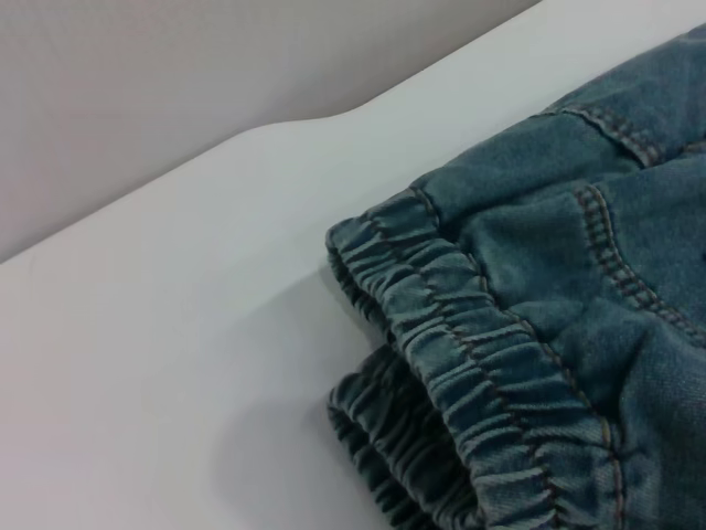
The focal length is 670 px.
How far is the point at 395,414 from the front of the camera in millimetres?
229

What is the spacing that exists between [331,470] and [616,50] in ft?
0.814

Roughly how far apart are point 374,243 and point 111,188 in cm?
14.4

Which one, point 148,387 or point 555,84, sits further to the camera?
point 555,84

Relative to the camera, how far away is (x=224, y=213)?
1.017 feet

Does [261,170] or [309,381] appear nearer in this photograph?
[309,381]

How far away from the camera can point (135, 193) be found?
1.055 ft

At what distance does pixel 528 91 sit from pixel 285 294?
0.158 meters

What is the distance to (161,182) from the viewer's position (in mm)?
324

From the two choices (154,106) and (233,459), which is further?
(154,106)

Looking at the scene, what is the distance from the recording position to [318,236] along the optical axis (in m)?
0.296

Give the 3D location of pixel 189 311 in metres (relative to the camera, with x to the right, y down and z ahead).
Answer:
(-0.066, 0.019, 0.283)

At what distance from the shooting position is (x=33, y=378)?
0.273 meters

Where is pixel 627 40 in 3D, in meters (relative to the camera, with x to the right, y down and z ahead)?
(0.141, -0.114, 0.341)

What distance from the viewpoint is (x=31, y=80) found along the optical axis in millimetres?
265

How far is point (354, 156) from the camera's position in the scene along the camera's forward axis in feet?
1.049

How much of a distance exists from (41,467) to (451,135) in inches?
8.80
